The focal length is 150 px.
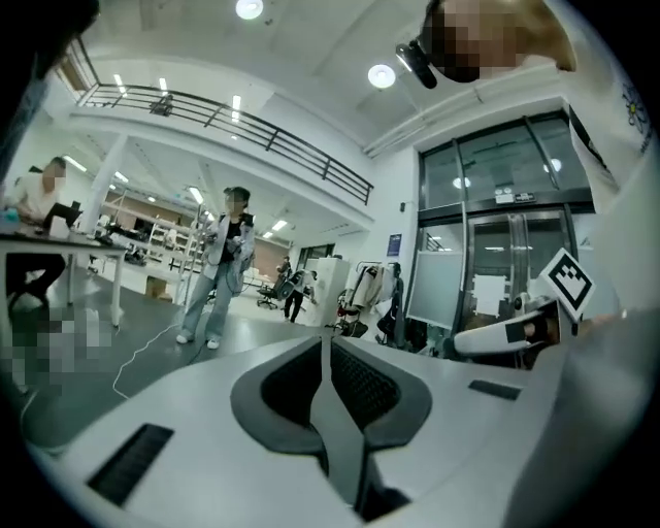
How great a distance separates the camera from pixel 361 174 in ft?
12.752

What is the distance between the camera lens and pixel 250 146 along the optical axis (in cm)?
222.1

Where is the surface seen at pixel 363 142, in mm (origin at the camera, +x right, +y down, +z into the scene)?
(1021, -3443, 3845)

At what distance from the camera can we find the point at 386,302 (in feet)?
8.303

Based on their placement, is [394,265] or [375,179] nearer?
[394,265]

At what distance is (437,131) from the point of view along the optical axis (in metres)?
2.511

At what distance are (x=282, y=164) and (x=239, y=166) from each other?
756 mm

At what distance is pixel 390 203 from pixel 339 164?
1555 mm

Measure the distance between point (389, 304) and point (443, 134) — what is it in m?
3.955

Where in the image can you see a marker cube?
[567, 284]

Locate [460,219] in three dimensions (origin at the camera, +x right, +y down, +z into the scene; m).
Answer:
(2.428, -0.778, 2.323)

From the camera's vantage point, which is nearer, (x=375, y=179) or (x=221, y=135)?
(x=221, y=135)

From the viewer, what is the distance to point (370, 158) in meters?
4.137

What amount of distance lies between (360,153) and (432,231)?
2.999m

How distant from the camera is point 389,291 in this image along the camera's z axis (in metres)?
2.592

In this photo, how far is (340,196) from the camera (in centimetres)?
327.1

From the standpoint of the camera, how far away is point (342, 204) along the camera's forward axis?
3.363 m
